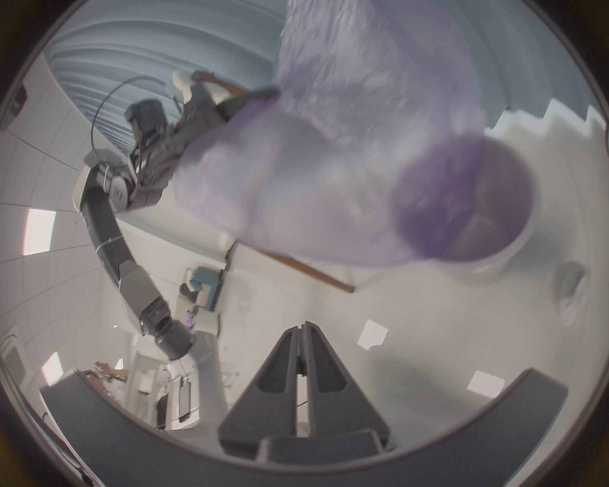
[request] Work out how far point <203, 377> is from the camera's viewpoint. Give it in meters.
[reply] 0.24 meters.
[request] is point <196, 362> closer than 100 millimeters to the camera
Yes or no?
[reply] No.
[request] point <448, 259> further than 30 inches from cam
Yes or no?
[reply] No.
